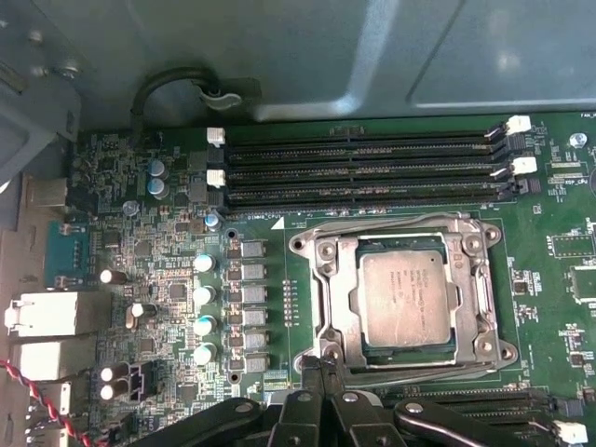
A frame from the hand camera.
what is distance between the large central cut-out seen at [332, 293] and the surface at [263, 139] 8.4 centimeters.
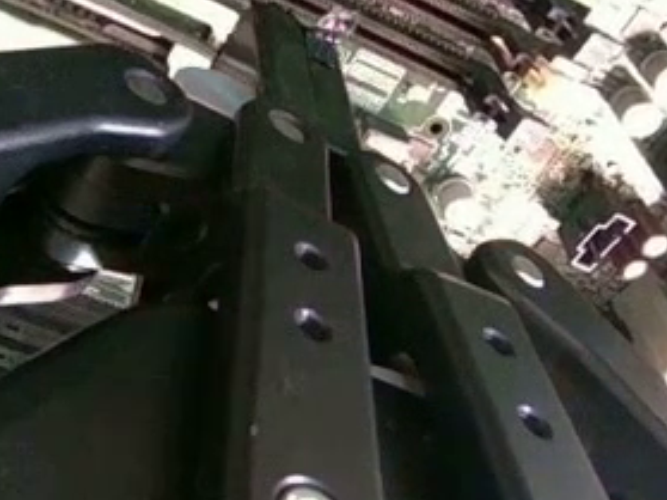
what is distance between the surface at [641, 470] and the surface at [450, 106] 11.0 centimeters.
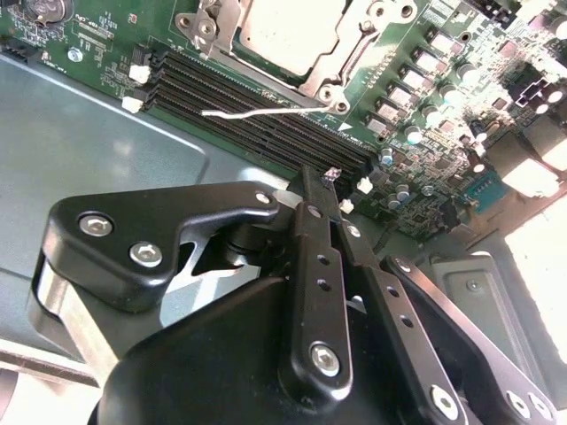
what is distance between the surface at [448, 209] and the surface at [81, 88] 24.2 centimeters.
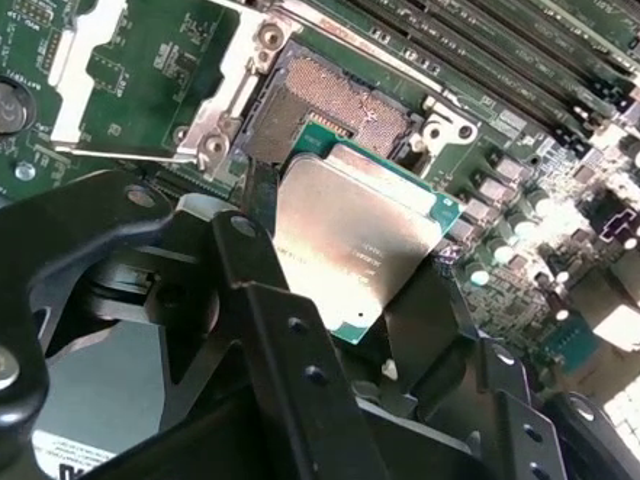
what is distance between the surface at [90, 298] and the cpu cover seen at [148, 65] 13.9 centimeters.
